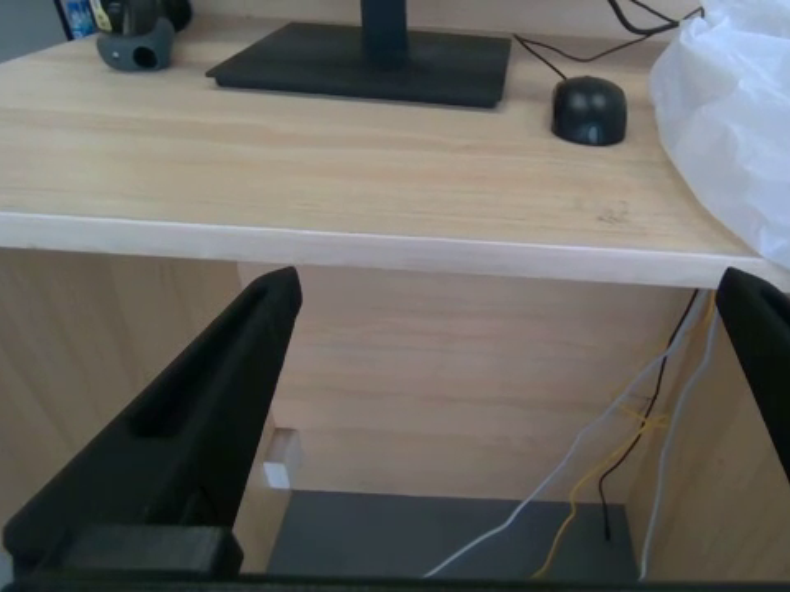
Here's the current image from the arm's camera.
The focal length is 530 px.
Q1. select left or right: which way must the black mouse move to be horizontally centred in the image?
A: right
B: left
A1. B

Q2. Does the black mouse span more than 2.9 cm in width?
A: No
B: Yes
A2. B

